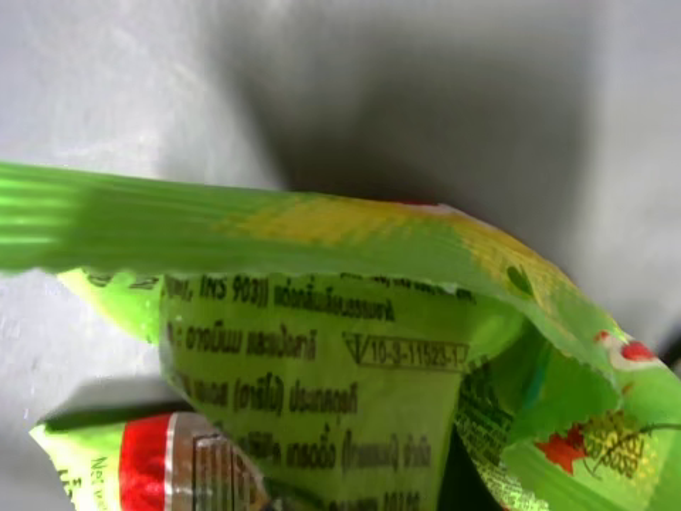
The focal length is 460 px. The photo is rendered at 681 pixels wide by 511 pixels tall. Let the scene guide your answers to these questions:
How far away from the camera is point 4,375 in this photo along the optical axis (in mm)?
99

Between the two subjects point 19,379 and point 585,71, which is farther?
point 19,379

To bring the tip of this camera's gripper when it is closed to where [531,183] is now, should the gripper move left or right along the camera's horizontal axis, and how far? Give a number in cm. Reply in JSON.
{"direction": "right", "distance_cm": 2.8}

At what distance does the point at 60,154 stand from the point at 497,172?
0.08 meters

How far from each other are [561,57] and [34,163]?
0.303 ft

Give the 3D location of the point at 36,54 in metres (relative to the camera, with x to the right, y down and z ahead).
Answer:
(-0.047, -0.031, 0.076)

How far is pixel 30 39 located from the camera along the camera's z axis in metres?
0.07

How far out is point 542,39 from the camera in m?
0.08

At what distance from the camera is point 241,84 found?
78 millimetres

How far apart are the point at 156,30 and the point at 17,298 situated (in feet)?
0.19

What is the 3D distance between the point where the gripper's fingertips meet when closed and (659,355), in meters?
0.07

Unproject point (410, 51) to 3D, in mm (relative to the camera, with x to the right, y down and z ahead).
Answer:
(12, -34, 77)

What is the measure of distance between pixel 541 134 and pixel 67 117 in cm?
8.2

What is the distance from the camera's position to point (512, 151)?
0.274 ft

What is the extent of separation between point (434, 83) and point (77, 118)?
6.0 centimetres

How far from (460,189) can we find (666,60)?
0.143ft

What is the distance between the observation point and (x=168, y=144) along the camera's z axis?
0.08 m

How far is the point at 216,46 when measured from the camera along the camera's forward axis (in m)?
0.08

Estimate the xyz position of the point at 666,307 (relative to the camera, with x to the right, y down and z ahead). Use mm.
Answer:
(74, 12, 97)

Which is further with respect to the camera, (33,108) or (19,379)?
(19,379)

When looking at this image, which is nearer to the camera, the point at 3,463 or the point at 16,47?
the point at 16,47

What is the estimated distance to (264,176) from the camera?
0.09 meters

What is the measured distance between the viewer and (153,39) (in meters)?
0.08

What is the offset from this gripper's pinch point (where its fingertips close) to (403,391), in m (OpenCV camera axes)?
(-0.001, -0.018, -0.039)
